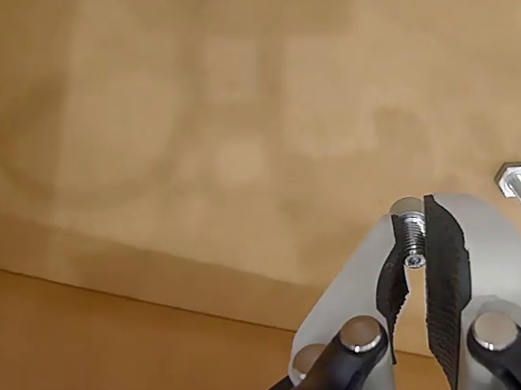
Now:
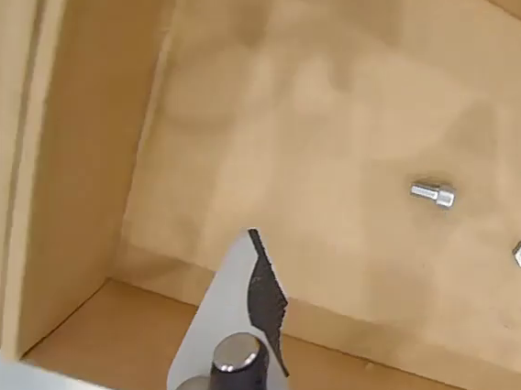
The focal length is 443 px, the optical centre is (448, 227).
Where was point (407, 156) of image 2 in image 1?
[340, 48]
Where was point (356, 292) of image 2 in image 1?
[291, 248]
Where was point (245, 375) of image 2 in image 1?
on the gripper
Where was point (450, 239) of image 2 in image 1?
[412, 167]
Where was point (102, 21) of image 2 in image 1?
out of view
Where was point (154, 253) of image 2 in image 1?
out of view
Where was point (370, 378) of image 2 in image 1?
hidden
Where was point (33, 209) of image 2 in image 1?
out of view
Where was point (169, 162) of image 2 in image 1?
out of view
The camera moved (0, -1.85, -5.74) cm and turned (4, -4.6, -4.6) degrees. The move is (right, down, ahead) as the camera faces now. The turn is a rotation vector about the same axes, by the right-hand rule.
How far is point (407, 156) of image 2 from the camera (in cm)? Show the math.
In image 1: (340, 48)
Lens distortion: small
With the camera's turn undone = (340, 48) rotated by (-4, 4.6, 4.6) degrees = (392, 79)
Shift in y = 79 - 156 = -77 px
Pixels from centre = 79 - 227 = -148 px
Depth = (focal length * move down - pixels from centre * move ahead) / shift = (443 * (-1.85) - (-148) * (-5.74)) / (-77) = (-819.55 - 849.52) / (-77) = -1669.07 / (-77) = 21.7 cm
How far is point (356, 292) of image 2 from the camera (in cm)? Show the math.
In image 1: (291, 248)
Lens distortion: small
With the camera's turn undone = (291, 248) rotated by (-4, 4.6, 4.6) degrees = (327, 267)
Shift in x = 327 - 356 = -29 px
Pixels from centre = 327 - 448 = -121 px
Depth = (focal length * move right - pixels from centre * move ahead) / shift = (443 * 0 - (-121) * (-5.74)) / (-29) = (0 - 694.54) / (-29) = -694.54 / (-29) = 23.9 cm
